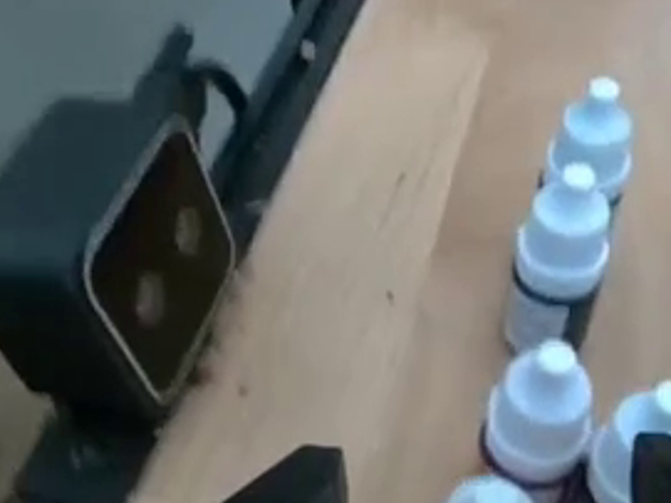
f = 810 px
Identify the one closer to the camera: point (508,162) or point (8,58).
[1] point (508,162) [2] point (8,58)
[1] point (508,162)

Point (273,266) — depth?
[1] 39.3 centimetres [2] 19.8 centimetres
[2] 19.8 centimetres

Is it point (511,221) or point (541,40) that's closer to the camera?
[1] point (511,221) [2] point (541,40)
[1] point (511,221)

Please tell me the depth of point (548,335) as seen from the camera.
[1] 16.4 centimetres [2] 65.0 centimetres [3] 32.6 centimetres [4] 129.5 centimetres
[1] 16.4 centimetres

